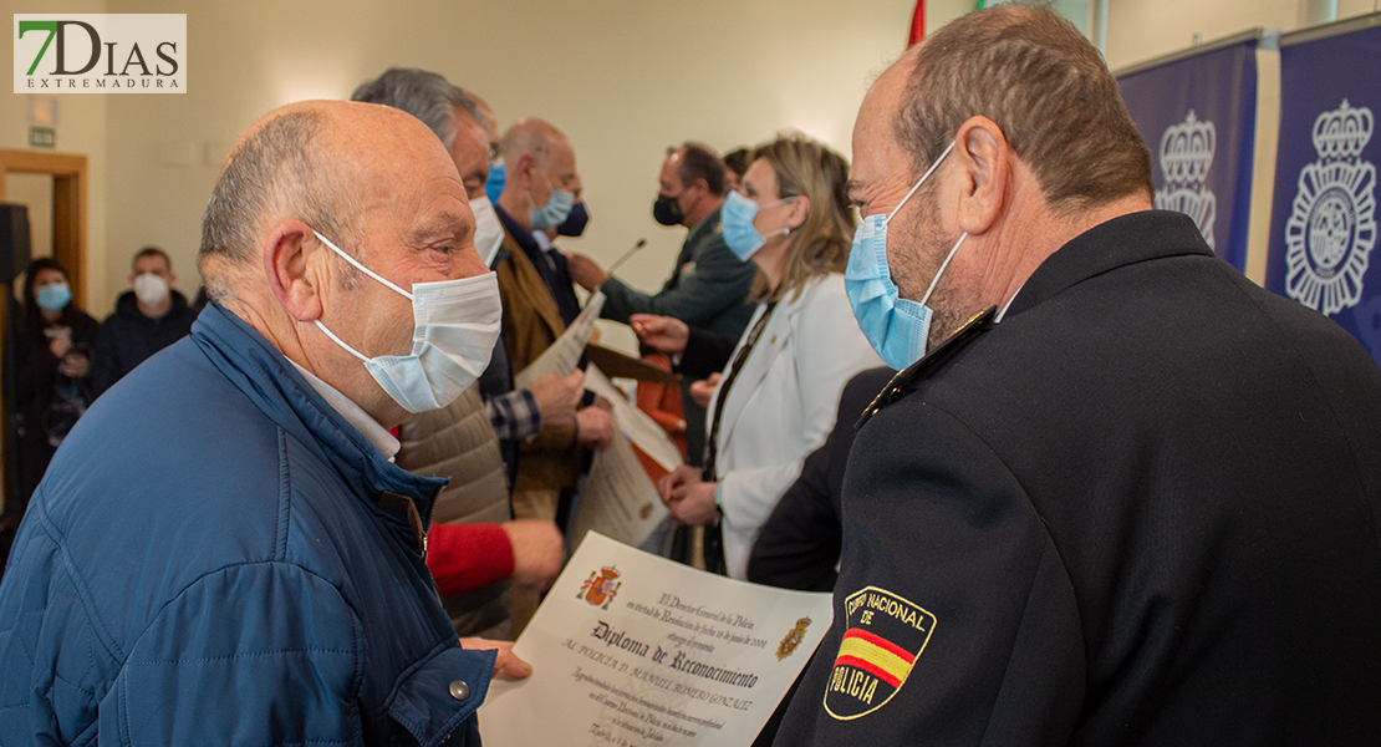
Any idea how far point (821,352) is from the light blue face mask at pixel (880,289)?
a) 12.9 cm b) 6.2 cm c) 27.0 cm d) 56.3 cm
d) 56.3 cm
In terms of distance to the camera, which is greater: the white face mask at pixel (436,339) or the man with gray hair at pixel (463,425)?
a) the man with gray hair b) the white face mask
a) the man with gray hair
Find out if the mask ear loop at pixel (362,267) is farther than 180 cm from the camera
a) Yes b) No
b) No
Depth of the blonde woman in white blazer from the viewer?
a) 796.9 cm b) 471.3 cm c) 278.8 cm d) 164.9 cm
d) 164.9 cm
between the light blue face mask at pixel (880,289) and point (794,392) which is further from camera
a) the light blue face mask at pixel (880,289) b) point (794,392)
b) point (794,392)
